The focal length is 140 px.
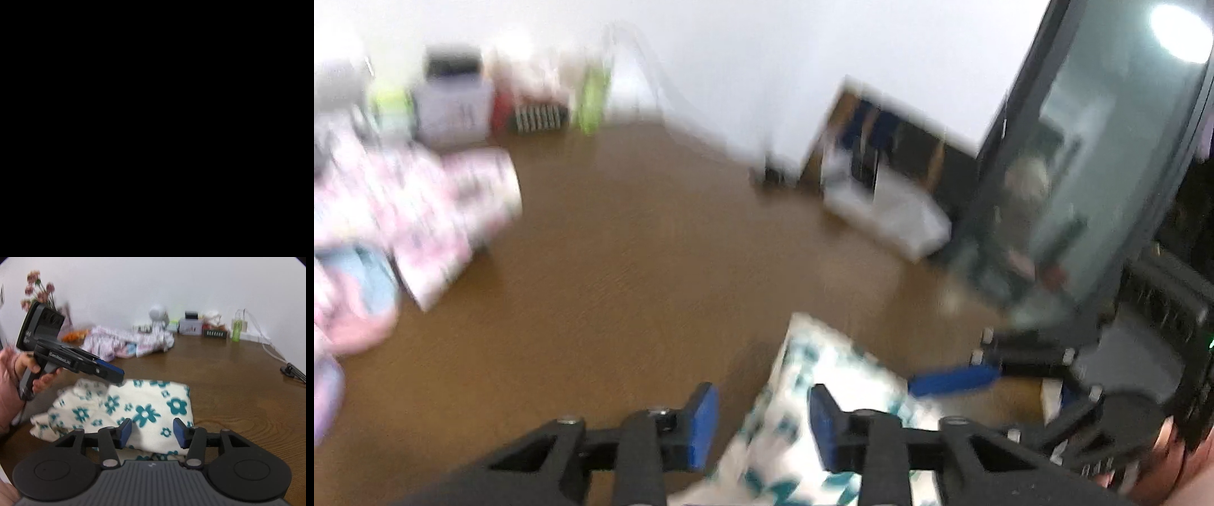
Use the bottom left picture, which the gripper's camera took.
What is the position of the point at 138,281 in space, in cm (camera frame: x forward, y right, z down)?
(57.8, -7.6, -52.9)

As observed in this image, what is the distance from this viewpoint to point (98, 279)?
1.995 feet

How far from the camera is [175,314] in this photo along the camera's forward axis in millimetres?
635

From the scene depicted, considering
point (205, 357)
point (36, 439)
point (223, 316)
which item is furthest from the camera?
point (223, 316)

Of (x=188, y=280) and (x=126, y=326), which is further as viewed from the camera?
(x=126, y=326)

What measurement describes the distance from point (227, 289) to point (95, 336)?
0.607 meters

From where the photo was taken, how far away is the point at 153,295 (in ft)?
1.989

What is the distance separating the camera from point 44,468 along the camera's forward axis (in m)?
0.040

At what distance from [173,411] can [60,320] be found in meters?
0.267

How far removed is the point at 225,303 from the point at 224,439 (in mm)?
676

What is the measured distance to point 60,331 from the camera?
2.495 ft

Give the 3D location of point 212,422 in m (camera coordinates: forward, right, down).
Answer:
(0.211, 0.096, 0.058)

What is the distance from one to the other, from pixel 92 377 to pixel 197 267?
0.639 m

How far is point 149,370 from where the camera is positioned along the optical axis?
0.364 meters

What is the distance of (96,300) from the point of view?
2.282 feet

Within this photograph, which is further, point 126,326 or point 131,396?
point 126,326

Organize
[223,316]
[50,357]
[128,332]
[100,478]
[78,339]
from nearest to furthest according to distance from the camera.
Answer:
[100,478]
[50,357]
[128,332]
[223,316]
[78,339]

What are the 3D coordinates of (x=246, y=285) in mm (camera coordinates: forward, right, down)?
(421, 426, -460)

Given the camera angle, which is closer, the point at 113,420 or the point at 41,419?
the point at 113,420

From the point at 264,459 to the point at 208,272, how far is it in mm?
712

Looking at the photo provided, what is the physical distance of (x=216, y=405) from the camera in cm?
24.0

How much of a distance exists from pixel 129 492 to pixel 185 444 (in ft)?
0.201

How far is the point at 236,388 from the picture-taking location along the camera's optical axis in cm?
27.3
